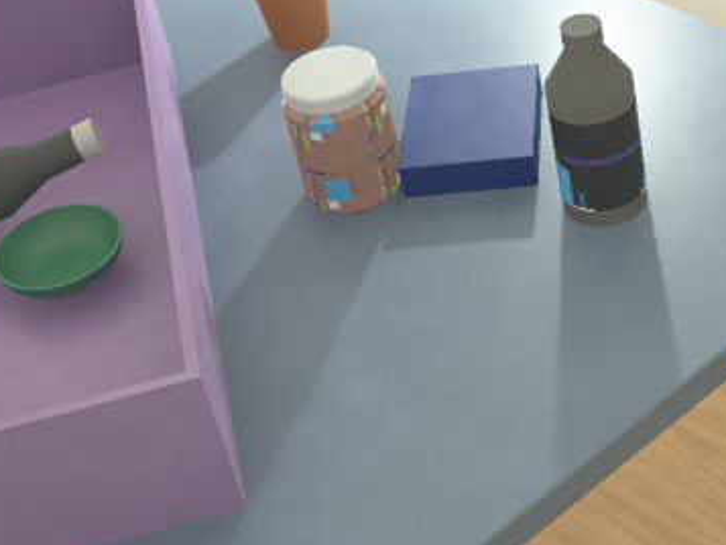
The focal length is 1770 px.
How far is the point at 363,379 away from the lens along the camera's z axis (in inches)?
49.07

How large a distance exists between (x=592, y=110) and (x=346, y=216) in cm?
23.5

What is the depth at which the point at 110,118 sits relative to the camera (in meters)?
1.569

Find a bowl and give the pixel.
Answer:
[59,251]

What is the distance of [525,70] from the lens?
1450 millimetres

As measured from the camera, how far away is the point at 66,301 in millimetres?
1377

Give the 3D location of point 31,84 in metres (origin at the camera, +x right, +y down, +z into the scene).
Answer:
(-0.305, -0.173, 1.628)

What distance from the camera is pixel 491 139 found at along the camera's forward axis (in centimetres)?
138.5

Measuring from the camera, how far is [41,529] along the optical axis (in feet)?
3.783

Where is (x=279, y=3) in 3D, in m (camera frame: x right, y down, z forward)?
(-0.073, -0.237, 1.559)

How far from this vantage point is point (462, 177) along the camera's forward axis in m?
1.379

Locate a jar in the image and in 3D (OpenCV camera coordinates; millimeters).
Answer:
[342,129], at (-15, -108, 1339)

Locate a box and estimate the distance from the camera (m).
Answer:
(472,131), 1.399 m

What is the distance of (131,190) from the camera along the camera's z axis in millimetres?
1477
